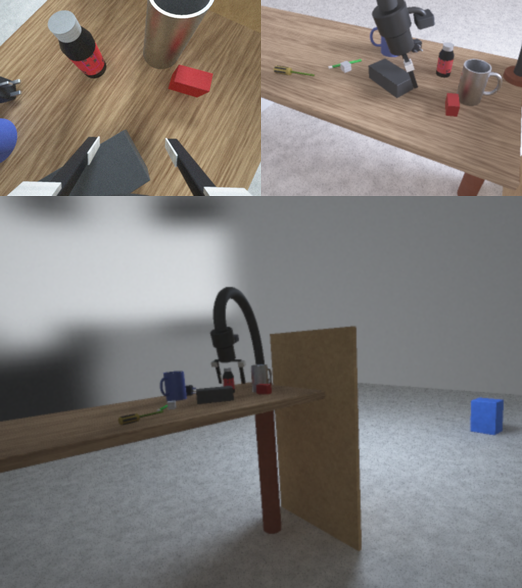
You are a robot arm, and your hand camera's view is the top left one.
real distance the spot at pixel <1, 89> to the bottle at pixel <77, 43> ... 0.165 meters.
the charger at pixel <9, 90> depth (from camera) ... 0.203 meters.
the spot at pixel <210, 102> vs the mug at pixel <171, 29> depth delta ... 0.068 meters.
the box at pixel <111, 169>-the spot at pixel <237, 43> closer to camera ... The box at pixel <111, 169>.
